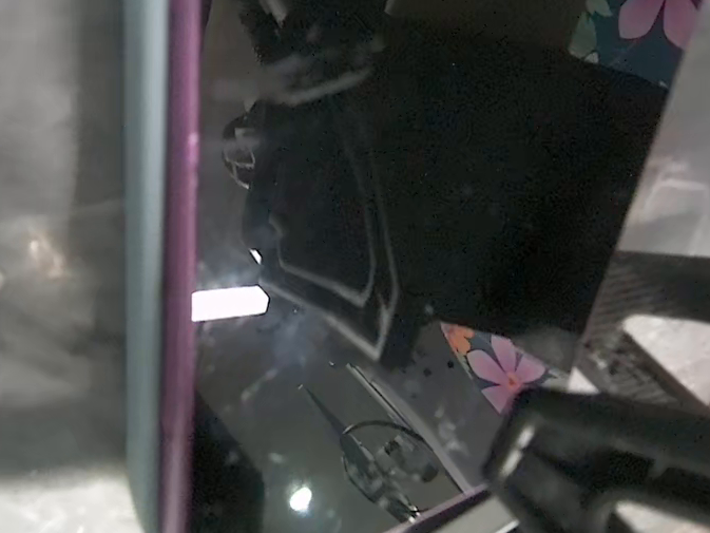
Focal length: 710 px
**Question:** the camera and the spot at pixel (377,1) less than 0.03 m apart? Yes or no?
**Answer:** No

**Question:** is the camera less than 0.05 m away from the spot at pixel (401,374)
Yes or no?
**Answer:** No

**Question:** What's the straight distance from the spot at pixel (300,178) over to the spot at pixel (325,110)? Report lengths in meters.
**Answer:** 0.008

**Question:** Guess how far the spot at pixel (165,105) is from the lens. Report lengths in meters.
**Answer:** 0.072

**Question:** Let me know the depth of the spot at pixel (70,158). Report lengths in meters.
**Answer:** 0.070

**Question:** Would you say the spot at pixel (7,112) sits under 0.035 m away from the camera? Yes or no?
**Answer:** No

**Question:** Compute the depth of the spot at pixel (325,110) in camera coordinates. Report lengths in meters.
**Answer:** 0.081

